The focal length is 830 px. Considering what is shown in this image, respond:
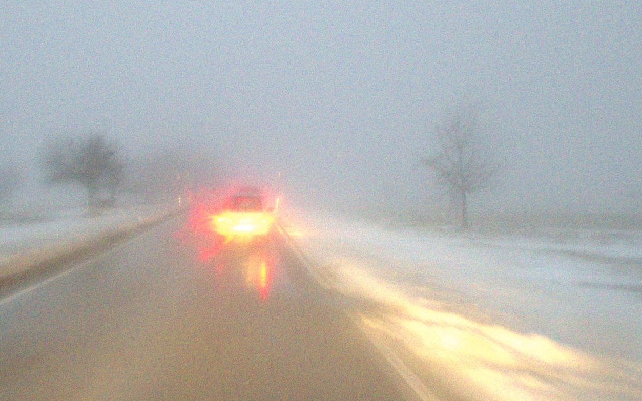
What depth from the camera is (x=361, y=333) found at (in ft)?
29.7

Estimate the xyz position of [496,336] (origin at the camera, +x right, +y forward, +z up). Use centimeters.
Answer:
(184, 885, -135)

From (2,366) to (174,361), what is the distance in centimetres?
151

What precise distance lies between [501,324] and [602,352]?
115cm

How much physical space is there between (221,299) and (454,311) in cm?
334

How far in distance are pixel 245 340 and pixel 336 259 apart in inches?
403

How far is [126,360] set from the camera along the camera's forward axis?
738cm

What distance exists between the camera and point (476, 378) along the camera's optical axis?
7013 mm

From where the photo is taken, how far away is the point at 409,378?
23.0 feet

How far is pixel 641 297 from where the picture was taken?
14.2 meters

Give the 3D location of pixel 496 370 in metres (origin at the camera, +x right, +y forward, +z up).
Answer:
(1.43, 6.95, -1.33)

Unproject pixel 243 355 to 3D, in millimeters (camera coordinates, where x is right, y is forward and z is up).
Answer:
(-721, 7709, -1378)

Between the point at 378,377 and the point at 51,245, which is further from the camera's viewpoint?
the point at 51,245

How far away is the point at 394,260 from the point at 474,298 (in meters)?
7.22

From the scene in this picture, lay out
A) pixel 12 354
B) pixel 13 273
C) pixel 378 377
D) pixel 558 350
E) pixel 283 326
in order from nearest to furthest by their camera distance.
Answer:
pixel 378 377 → pixel 12 354 → pixel 558 350 → pixel 283 326 → pixel 13 273

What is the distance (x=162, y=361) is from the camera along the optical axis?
748 centimetres

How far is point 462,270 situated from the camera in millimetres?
18582

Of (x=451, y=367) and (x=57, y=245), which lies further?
(x=57, y=245)

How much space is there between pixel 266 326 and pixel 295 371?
242 cm

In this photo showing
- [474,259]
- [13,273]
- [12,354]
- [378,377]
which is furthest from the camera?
[474,259]

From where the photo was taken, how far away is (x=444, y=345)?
836cm

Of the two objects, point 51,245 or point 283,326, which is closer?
point 283,326

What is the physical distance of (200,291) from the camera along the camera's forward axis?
12.4m
